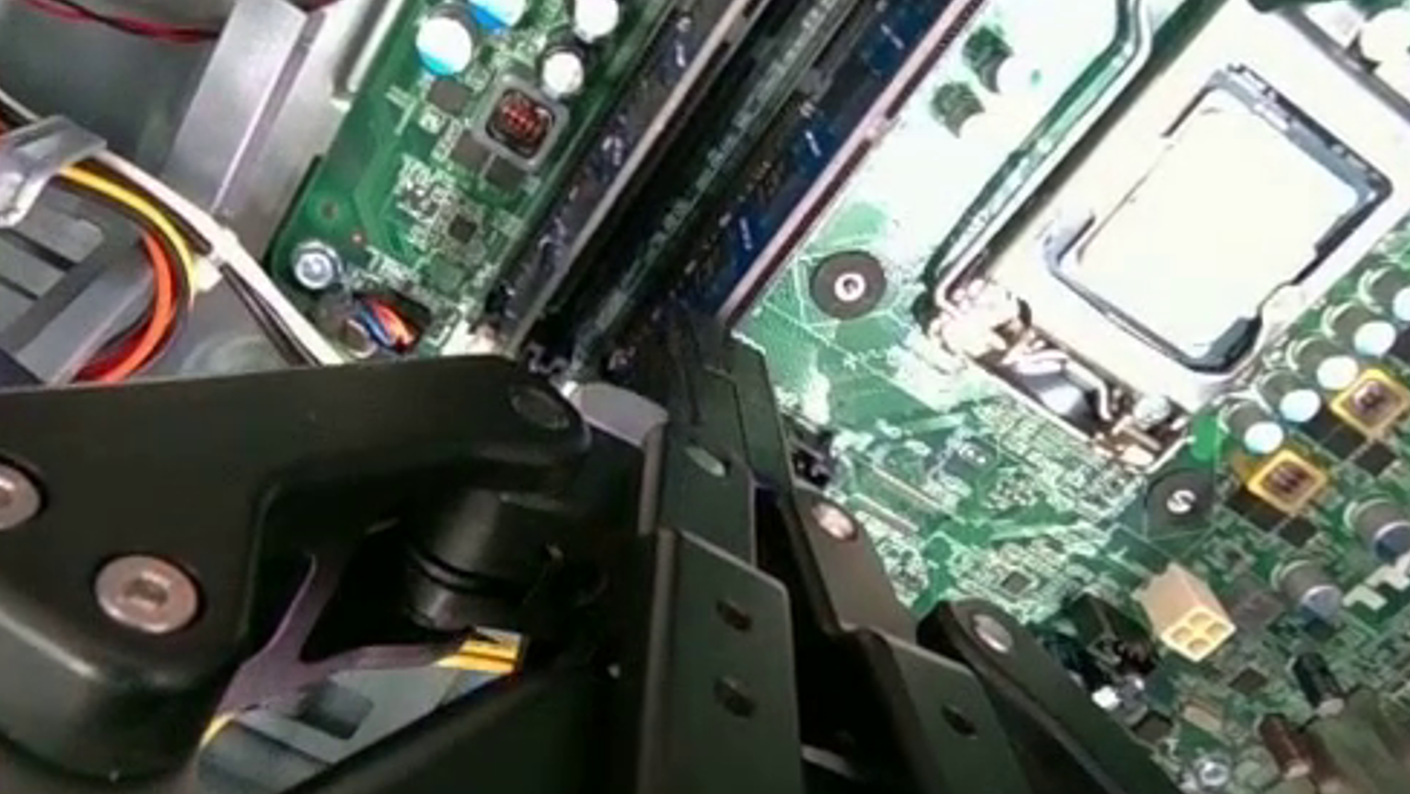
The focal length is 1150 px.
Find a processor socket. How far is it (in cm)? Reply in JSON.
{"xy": [1246, 160], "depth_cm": 16.6}
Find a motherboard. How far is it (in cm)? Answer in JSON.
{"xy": [1145, 319], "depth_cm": 17.9}
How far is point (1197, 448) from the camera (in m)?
0.20
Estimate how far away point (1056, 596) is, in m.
0.22
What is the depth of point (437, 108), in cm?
17.0
